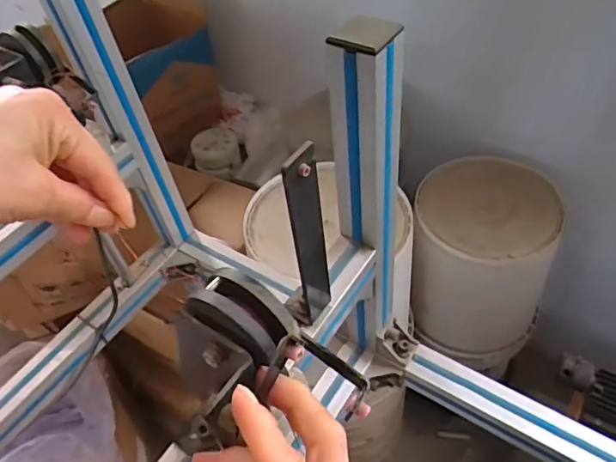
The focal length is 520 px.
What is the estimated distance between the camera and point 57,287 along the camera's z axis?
91.4 centimetres

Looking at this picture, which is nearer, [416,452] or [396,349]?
[396,349]

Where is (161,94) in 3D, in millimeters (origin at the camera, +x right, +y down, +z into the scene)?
(-388, -364, 1388)

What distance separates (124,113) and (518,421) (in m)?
0.581

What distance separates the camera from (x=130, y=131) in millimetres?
648

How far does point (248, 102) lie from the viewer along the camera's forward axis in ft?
4.690

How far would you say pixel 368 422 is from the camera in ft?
3.733

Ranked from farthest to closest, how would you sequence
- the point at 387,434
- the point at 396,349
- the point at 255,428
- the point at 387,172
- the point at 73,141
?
the point at 387,434 > the point at 396,349 > the point at 387,172 > the point at 73,141 > the point at 255,428

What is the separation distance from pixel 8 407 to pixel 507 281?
84.6 centimetres

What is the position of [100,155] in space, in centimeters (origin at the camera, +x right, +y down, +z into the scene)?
(-10.5, -3.8, 26.4)

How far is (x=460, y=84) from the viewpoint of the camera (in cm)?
147.2

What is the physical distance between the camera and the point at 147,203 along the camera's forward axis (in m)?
0.752

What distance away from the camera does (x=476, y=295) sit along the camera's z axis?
1044mm

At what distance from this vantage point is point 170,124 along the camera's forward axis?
4.676 ft

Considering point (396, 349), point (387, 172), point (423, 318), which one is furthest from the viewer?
point (423, 318)

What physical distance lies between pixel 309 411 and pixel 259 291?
0.059 metres

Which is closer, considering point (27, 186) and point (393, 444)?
point (27, 186)

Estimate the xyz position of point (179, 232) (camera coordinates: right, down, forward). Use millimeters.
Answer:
(-196, 2, 796)

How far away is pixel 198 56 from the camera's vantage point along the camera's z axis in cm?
131.5

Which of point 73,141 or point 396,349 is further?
point 396,349

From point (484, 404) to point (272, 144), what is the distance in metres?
0.832

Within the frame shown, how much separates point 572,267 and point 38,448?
4.145 ft

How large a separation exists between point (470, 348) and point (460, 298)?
0.159 metres
